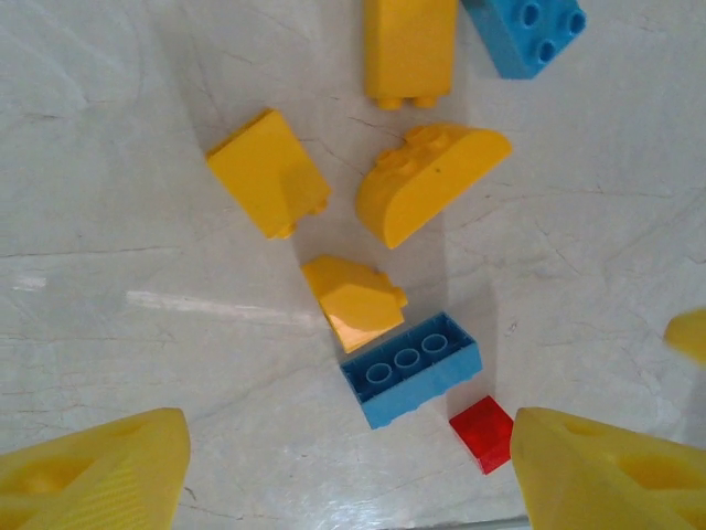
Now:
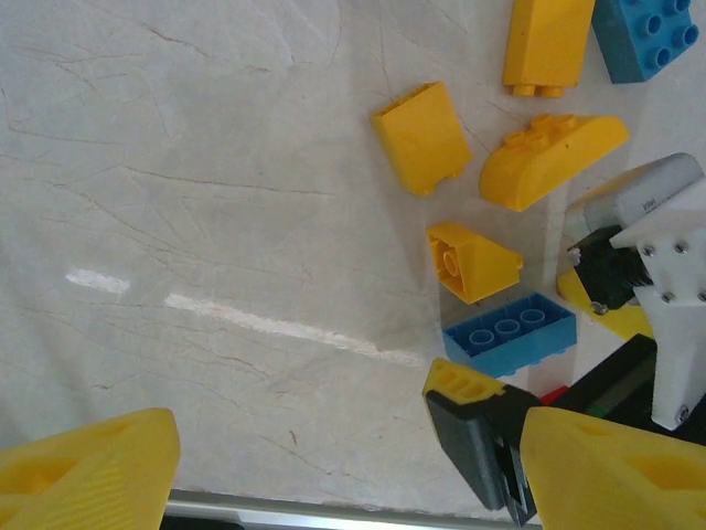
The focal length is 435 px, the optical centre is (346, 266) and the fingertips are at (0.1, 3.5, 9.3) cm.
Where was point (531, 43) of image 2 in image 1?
[384, 52]
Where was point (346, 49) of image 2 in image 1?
[155, 78]
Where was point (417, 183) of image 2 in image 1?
[271, 226]
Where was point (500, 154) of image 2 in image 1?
[371, 177]
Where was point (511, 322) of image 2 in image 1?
[411, 353]
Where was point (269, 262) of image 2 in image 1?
[116, 328]
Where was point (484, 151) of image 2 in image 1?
[356, 174]
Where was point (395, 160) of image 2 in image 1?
[241, 203]
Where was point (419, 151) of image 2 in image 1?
[266, 191]
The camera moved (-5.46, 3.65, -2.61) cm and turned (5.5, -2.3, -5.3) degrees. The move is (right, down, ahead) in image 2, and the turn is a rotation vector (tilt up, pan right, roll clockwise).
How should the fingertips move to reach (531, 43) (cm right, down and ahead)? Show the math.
Match in image 1: (384, 52)
Lens distortion: small
With the camera's turn undone = (384, 52) rotated by (-5.5, 2.3, 5.3) degrees = (417, 106)
Disparity in x = 417 - 531 = -114 px
Pixels from centre = 417 - 346 = 71 px
Depth = (focal length × move right - pixels from centre × move ahead) / disparity = (435 × (-5.46) - 71 × (-2.61)) / (-114) = (-2375.1 - (-185.31)) / (-114) = -2189.79 / (-114) = 19.2 cm
Right of the camera = (x - centre x) × depth / focal length = (531 - 346) × 19.2 / 435 = 8.2 cm
Down from the camera = (y - centre y) × depth / focal length = (43 - 266) × 19.2 / 435 = -9.8 cm
Offset = (right, down, depth) - fingertips = (8.2, -9.8, 19.2) - (0.1, 3.5, 9.3) = (8.1, -13.3, 9.9) cm
Between the fingers? no
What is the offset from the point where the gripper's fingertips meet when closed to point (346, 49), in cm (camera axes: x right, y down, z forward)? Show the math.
Match in image 1: (155, 78)
Lens distortion: small
With the camera's turn undone = (155, 78) rotated by (-5.5, 2.3, 5.3) degrees = (197, 113)
Disparity in x = 197 - 346 = -149 px
Pixels from centre = 197 - 346 = -149 px
Depth = (focal length × move right - pixels from centre × move ahead) / disparity = (435 × (-5.46) - (-149) × (-2.61)) / (-149) = (-2375.1 - 388.89) / (-149) = -2763.99 / (-149) = 18.6 cm
Right of the camera = (x - centre x) × depth / focal length = (346 - 346) × 18.6 / 435 = 0.0 cm
Down from the camera = (y - centre y) × depth / focal length = (49 - 266) × 18.6 / 435 = -9.3 cm
Offset = (right, down, depth) - fingertips = (0.0, -9.3, 18.6) - (0.1, 3.5, 9.3) = (-0.1, -12.8, 9.3) cm
Between the fingers? no
